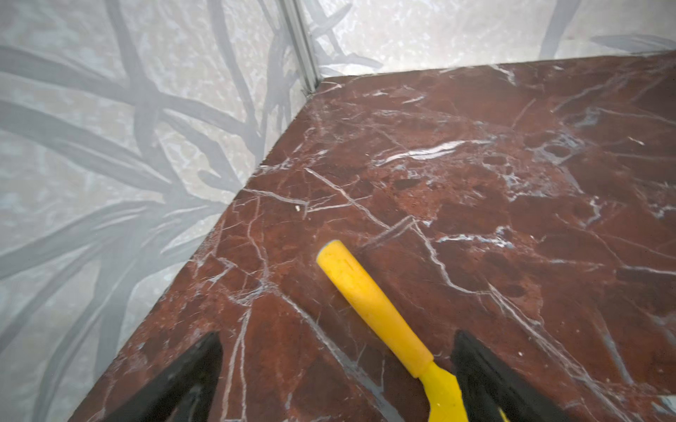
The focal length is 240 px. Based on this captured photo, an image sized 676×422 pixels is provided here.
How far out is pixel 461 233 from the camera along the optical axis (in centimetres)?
20.3

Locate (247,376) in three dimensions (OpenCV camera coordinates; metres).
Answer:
(-0.068, 0.117, 0.179)

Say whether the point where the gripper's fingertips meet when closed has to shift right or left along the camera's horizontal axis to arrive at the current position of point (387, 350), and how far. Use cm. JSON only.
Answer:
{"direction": "right", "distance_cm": 3.6}

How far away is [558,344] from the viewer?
145mm

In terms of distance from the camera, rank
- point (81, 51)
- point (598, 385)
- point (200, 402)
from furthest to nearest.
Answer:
point (81, 51)
point (598, 385)
point (200, 402)

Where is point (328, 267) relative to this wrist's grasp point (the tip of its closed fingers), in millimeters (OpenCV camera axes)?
(-6, -9, 88)

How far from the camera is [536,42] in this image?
0.338 m

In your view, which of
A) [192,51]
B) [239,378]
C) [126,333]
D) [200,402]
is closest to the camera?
[200,402]

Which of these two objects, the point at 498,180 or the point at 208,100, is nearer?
the point at 498,180

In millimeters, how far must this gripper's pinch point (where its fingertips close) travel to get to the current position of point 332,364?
92

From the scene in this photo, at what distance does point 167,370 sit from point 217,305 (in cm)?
16.5

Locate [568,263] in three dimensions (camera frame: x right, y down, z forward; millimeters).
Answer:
(166, 36, 170)

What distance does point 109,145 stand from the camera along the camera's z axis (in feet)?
0.797

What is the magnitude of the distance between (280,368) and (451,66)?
465mm

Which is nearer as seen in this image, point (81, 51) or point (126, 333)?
point (81, 51)

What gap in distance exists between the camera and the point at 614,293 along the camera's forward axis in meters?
0.153

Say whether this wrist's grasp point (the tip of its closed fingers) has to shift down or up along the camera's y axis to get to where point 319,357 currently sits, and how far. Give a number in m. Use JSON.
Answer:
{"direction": "down", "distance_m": 0.050}

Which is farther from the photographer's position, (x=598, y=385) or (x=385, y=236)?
(x=385, y=236)

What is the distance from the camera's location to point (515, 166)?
0.230 metres

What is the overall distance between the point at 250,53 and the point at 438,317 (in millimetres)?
423

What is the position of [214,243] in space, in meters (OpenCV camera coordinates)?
(-0.139, 0.035, 0.270)

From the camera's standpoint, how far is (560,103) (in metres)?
0.264

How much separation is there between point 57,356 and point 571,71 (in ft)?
2.082

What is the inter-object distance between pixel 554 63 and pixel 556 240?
0.264 meters

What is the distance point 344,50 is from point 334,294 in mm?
425

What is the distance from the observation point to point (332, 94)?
1.351ft

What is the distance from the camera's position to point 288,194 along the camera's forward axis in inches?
11.34
